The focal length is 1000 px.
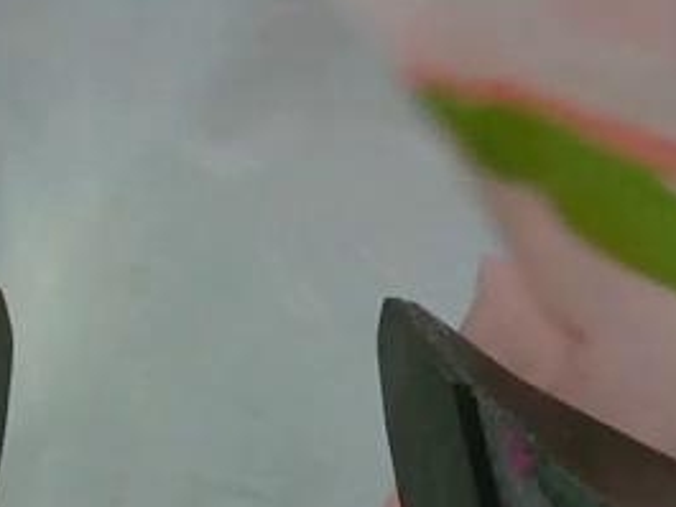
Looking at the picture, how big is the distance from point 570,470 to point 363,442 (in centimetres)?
22.4

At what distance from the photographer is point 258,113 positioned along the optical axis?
25.7 cm

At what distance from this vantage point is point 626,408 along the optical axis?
268 mm

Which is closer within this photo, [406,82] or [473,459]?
[473,459]

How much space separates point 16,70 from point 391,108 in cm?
9.8

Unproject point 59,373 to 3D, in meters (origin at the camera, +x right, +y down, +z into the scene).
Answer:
(-0.077, 0.033, 0.273)

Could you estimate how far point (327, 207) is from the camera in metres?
0.273

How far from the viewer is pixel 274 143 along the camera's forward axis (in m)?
0.262

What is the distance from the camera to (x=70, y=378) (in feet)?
0.901

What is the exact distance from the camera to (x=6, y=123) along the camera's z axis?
0.241 m

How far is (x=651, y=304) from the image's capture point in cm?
26.3

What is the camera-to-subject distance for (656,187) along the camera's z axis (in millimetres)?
254

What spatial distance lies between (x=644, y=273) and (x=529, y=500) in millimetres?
183

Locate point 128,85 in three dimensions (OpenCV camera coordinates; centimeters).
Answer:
(-5.3, -4.2, 24.5)

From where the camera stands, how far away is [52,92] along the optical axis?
0.241 m

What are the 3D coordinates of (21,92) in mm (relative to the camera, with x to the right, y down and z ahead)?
(-79, -40, 239)

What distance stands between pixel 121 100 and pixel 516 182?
0.102 meters

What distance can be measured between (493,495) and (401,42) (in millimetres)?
179

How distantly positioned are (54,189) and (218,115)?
0.046 metres

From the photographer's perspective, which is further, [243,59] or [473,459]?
[243,59]

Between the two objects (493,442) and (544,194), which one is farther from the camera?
(544,194)
